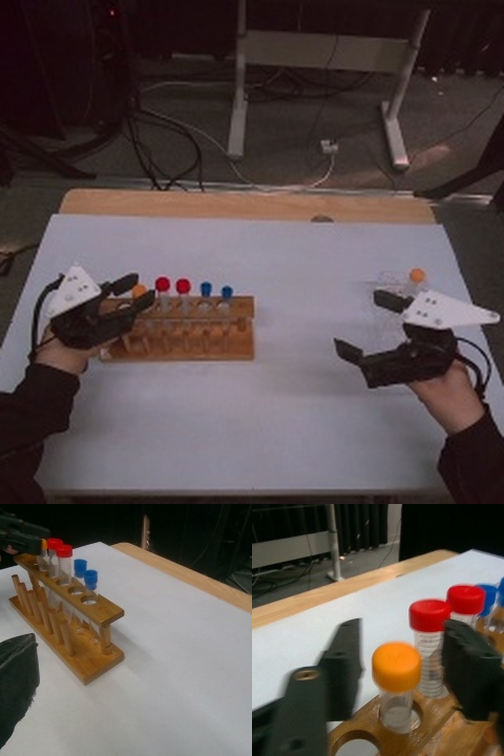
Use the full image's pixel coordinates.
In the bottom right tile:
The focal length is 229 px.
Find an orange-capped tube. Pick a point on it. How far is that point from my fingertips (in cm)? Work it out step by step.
Where the fingertips would meet: pixel (402, 643), depth ≈ 11.2 cm
Orange-capped tube: pixel (396, 686), depth ≈ 10.0 cm
Ahead = object depth - fingertip depth = 10.0 - 11.2 = -1.2 cm
Right of the fingertips ≈ -0.4 cm
Down from the fingertips ≈ 1.8 cm
Total distance = √(ahead² + right² + down²) = √((-1.2)² + (-0.4)² + 1.8²) = 2.2 cm
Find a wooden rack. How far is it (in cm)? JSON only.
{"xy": [451, 713], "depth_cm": 12.8}
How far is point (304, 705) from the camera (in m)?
0.06
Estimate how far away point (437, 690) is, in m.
0.13
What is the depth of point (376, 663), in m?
0.09
